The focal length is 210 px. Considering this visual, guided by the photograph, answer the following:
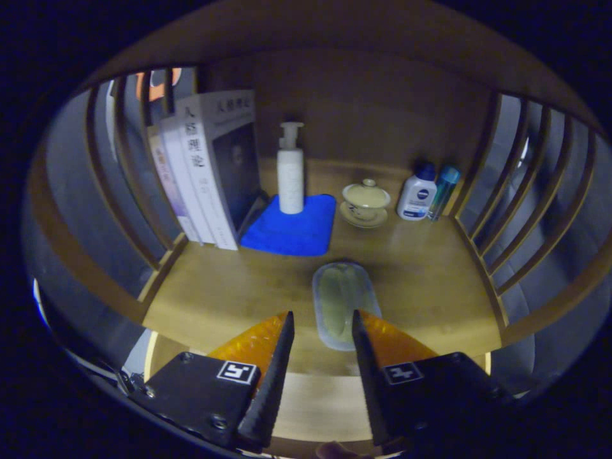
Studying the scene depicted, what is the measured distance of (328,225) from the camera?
34.1 cm

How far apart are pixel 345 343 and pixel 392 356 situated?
12.6 cm

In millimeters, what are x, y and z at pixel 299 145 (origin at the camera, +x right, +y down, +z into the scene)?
(-15, -170, 333)

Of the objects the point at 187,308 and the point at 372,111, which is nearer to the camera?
the point at 187,308

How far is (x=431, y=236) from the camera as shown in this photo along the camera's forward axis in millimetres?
334

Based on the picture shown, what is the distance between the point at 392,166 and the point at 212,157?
0.299 m

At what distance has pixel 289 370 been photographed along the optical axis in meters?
0.169

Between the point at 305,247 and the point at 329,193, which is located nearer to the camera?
the point at 305,247

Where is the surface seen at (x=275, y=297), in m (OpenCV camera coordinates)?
(-0.041, 0.099, 0.248)

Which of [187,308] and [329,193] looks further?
[329,193]

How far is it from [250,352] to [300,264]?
8.22 inches

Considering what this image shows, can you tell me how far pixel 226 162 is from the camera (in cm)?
24.9

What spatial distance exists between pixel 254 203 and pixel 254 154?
0.104m

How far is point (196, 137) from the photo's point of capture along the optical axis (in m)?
0.180

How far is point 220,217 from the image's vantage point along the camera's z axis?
0.270 meters

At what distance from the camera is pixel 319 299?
227mm

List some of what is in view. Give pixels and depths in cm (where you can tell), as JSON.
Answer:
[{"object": "pale oval dish", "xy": [340, 304]}, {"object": "teal bottle", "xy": [445, 190], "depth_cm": 32.2}, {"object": "white pump bottle", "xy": [290, 169], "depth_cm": 32.4}, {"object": "wooden countertop", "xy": [220, 286], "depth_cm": 25.8}, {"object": "blue cloth", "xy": [293, 228], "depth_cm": 33.3}, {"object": "slatted side rail", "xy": [125, 172]}]

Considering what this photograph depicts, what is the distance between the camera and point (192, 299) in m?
0.237
